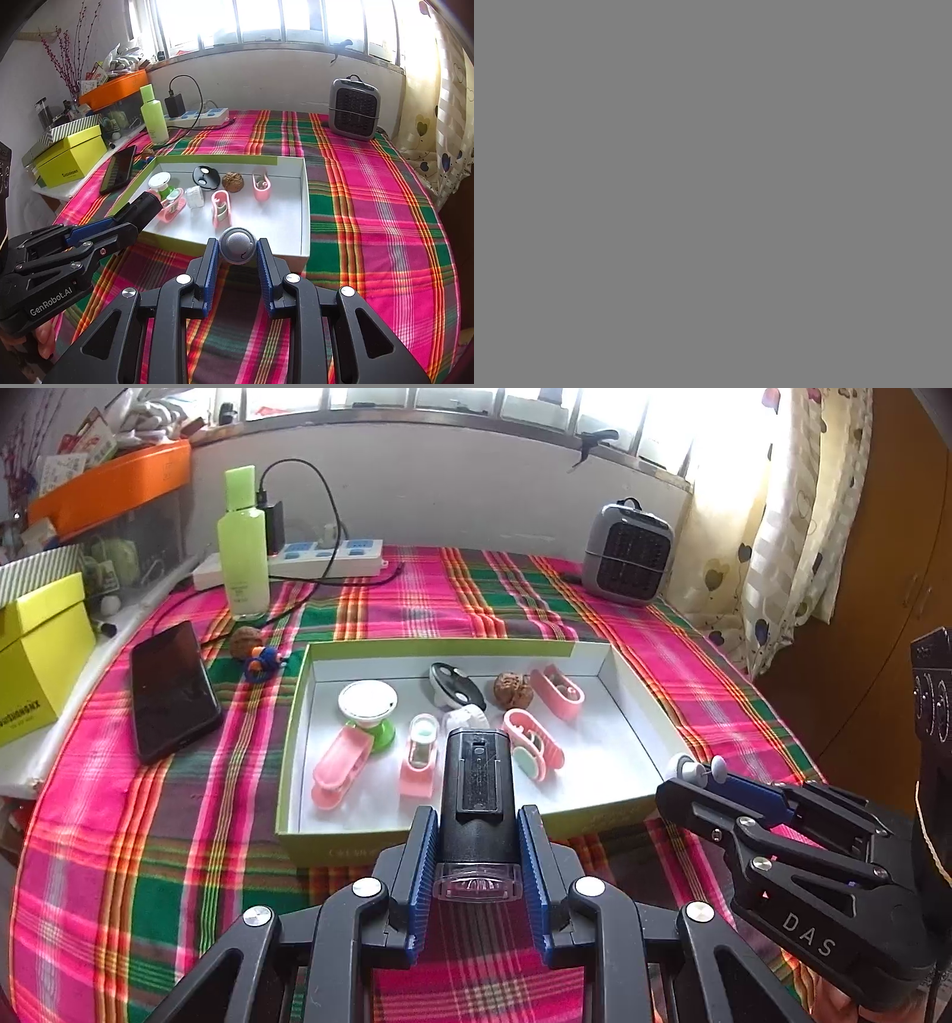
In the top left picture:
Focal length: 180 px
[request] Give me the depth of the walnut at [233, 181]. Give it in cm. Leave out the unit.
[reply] 23.5
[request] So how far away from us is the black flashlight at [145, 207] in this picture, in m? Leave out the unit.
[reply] 0.147
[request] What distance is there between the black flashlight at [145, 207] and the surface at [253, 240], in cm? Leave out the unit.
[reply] 9.9
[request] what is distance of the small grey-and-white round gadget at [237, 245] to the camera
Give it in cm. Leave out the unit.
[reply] 11.2
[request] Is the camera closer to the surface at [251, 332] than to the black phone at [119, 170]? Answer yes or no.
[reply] yes
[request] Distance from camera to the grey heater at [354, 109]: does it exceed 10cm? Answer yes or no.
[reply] yes
